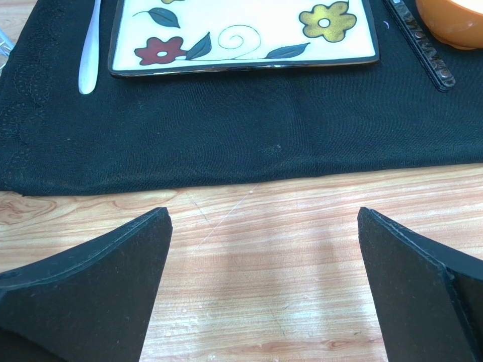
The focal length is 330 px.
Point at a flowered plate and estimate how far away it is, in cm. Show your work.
Position in the image: (242, 38)
Edges: (112, 38), (376, 38)
Span in pixels = 376 − 112 = 264 px
True span ≈ 21.2 cm
Depth = focal length × true span / span in pixels = 330 × 21.2 / 264 = 26.5 cm
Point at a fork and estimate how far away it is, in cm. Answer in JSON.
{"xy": [89, 53], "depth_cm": 26.9}
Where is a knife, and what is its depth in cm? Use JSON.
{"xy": [420, 45], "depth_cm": 26.9}
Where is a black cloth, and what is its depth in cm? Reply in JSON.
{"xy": [287, 136], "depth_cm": 23.2}
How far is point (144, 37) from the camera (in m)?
0.265
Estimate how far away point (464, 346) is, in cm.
7.0
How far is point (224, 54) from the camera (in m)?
0.261
